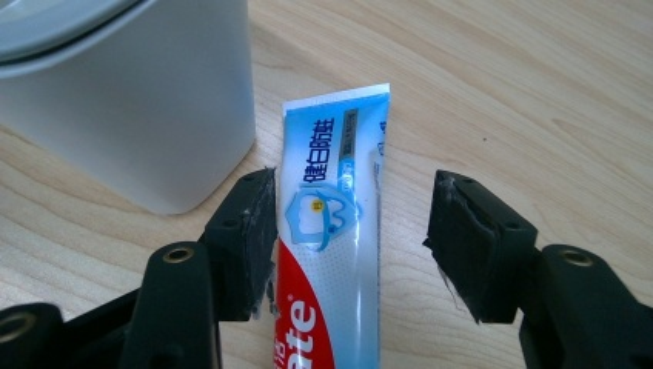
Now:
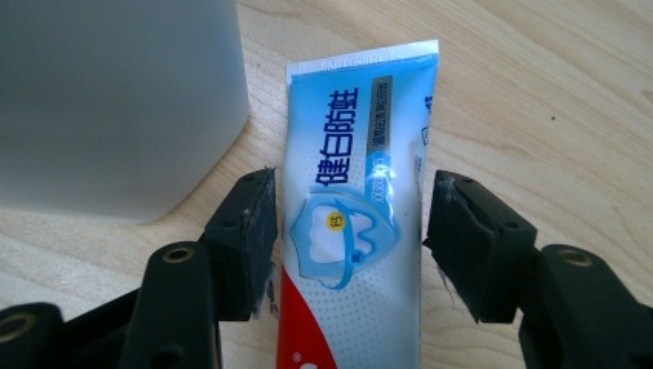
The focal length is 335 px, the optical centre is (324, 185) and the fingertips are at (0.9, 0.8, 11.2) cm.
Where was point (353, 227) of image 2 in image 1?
[329, 209]
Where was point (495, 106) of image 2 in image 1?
[439, 131]
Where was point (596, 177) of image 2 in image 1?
[520, 182]
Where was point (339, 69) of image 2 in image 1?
[320, 105]
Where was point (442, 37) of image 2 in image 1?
[398, 82]
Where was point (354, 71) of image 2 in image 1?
[331, 106]
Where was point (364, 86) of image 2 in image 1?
[338, 116]
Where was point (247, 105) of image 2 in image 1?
[253, 131]
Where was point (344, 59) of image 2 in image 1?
[324, 98]
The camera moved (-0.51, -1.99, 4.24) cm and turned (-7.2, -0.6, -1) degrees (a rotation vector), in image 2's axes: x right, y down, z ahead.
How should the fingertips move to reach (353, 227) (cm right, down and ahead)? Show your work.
In image 1: (329, 209)
Lens distortion: small
With the camera's turn undone = (329, 209) rotated by (7.2, 0.6, 1) degrees = (332, 167)
Disparity in y = 167 - 227 = -60 px
Pixels from centre = 167 - 185 = -18 px
Depth = (focal length · move down - pixels from centre · move ahead) / disparity = (335 · (-1.99) - (-18) · 4.24) / (-60) = (-666.65 - (-76.32)) / (-60) = -590.33 / (-60) = 9.8 cm
Right of the camera = (x - centre x) · depth / focal length = (353 - 324) · 9.8 / 335 = 0.8 cm
Down from the camera = (y - centre y) · depth / focal length = (227 - 185) · 9.8 / 335 = 1.2 cm
Offset = (right, down, depth) - fingertips = (0.8, 1.2, 9.8) - (0.9, 0.8, 11.2) = (-0.1, 0.4, -1.4) cm
Is that point where the fingertips would close? yes
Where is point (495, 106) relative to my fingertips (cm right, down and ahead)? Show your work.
In image 1: (439, 131)
Lens distortion: small
With the camera's turn undone = (439, 131) rotated by (7.2, 0.6, 1) degrees = (448, 89)
Disparity in x = 448 - 495 = -47 px
Pixels from centre = 448 - 324 = 124 px
Depth = (focal length · move right - pixels from centre · move ahead) / disparity = (335 · (-0.51) - 124 · 4.24) / (-47) = (-170.85 - 525.76) / (-47) = -696.61 / (-47) = 14.8 cm
Right of the camera = (x - centre x) · depth / focal length = (495 - 324) · 14.8 / 335 = 7.6 cm
Down from the camera = (y - centre y) · depth / focal length = (106 - 185) · 14.8 / 335 = -3.5 cm
Offset = (right, down, depth) - fingertips = (7.6, -3.5, 14.8) - (0.9, 0.8, 11.2) = (6.7, -4.3, 3.6) cm
Is that point where the fingertips would close? no
